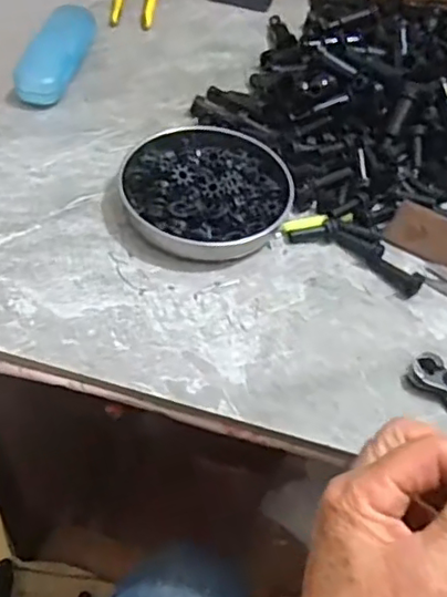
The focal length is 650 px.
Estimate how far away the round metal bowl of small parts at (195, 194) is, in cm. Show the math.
Endpoints: (118, 192), (294, 192)
Actual span ≈ 14.5 cm
Span in the image = 294 - 118 = 176 px
Distance from the camera = focal length · actual span / span in the image = 650 · 14.5 / 176 = 53.6 cm
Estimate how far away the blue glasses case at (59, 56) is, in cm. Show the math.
Endpoints: (83, 6), (26, 105)
Actual span ≈ 11.6 cm
Span in the image = √((83 - 26)² + (105 - 6)²) = 114 px
Distance from the camera = focal length · actual span / span in the image = 650 · 11.6 / 114 = 66.1 cm
